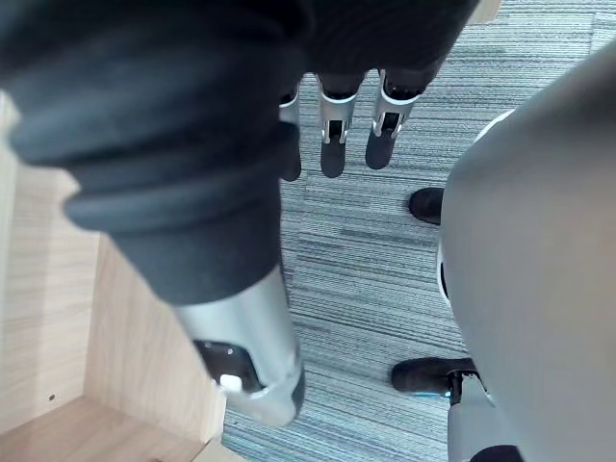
Operator: Give the depth of the point at (295, 423) relative to the camera. Report lengths in cm. A rough figure will do. Say it as you would aloud.
Robot: sixty-three centimetres
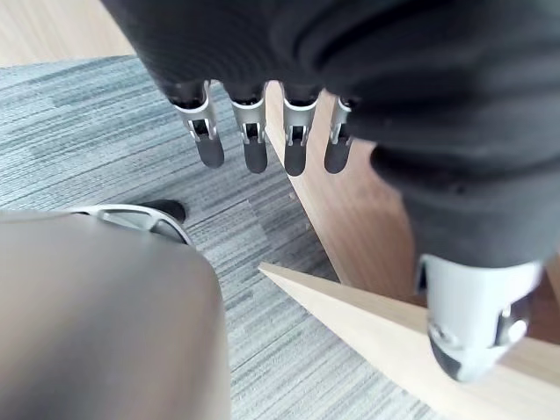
Operator: Give the depth of the point at (523, 378) relative to the camera. Report lengths in cm. A rough figure will do. Say it as you would aloud.
Robot: ten centimetres
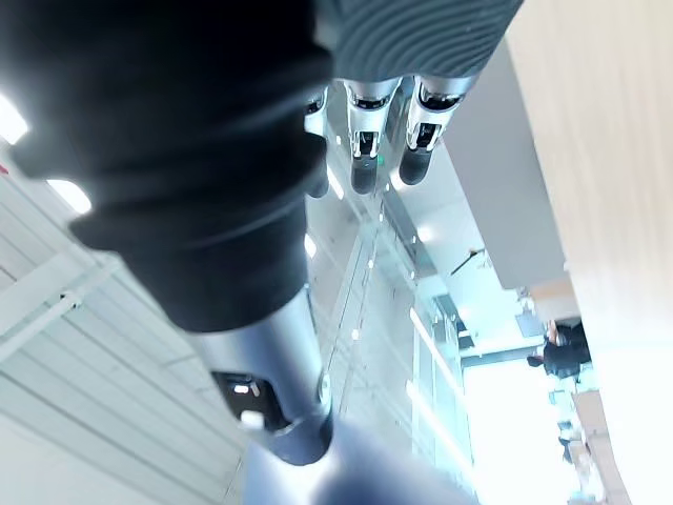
Operator: Give the depth of the point at (246, 320) relative to the camera. Report lengths in cm. A rough figure will do. Say it as you would aloud.
Robot: eight centimetres
